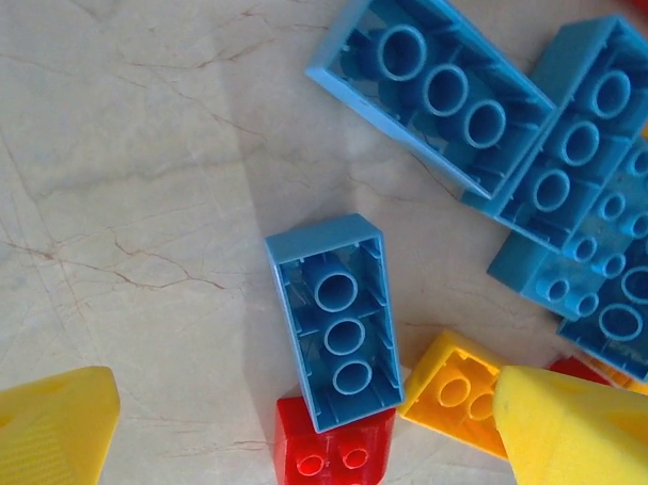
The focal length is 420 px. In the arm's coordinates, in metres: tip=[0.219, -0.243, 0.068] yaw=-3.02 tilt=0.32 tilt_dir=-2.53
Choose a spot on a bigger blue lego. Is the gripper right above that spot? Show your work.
Bigger blue lego: pixel (328, 263)
Spot straight below the gripper: (261, 290)
Offset right in the image ≈ 0.016 m
Offset up in the image ≈ 0.016 m
Image right, in the arm's axes = (cos(yaw), sin(yaw)) = (cos(-3.02), sin(-3.02)) = (-0.993, -0.121)
Image up, in the arm's axes = (-sin(yaw), cos(yaw)) = (0.121, -0.993)
Move = offset right × image right + offset up × image up = 0.016 × (-0.993, -0.121) + 0.016 × (0.121, -0.993) = (-0.014, -0.018) m
Target = tip + move = (0.219, -0.243) + (-0.014, -0.018) = (0.205, -0.261) m
Length of the move = √((-0.014)² + (-0.018)²) = 0.023 m
Lined up (within 0.02 m)? 0.023 ≥ 0.02, so no
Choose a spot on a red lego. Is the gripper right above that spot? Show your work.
Red lego: pixel (349, 453)
Spot straight below the gripper: (261, 290)
Offset right in the image ≈ 0.024 m
Offset up in the image ≈ -0.053 m
Image right, in the arm's axes = (cos(yaw), sin(yaw)) = (cos(-3.02), sin(-3.02)) = (-0.993, -0.121)
Image up, in the arm's axes = (-sin(yaw), cos(yaw)) = (0.121, -0.993)
Move = offset right × image right + offset up × image up = 0.024 × (-0.993, -0.121) + (-0.053) × (0.121, -0.993) = (-0.030, 0.050) m
Target = tip + move = (0.219, -0.243) + (-0.030, 0.050) = (0.189, -0.193) m
Length of the move = √((-0.030)² + 0.050²) = 0.058 m
Lined up (within 0.02 m)? 0.058 ≥ 0.02, so no
